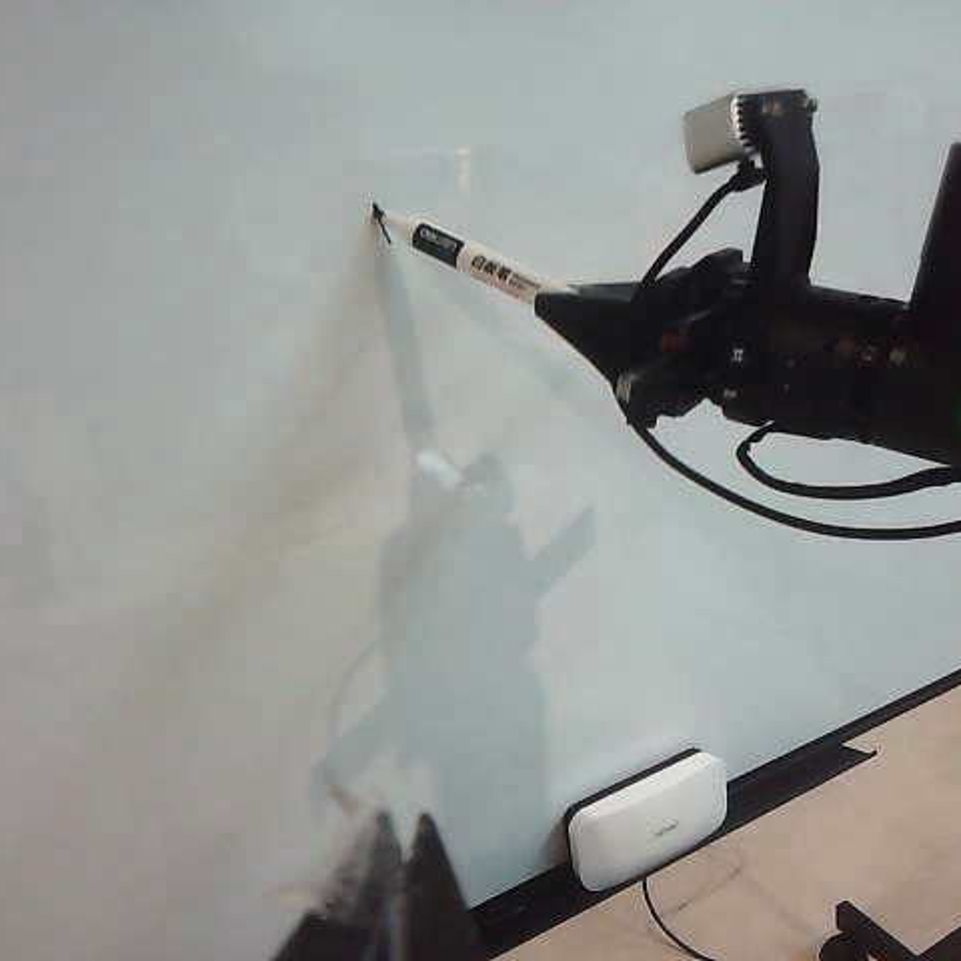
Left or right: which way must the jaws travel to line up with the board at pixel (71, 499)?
Left
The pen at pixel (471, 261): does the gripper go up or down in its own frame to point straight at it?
Down
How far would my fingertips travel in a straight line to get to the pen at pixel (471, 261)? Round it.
Around 40 cm
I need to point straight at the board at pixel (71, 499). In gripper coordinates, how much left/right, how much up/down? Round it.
Left: 19 cm, then down: 14 cm
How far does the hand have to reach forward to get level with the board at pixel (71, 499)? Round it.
Around 31 cm
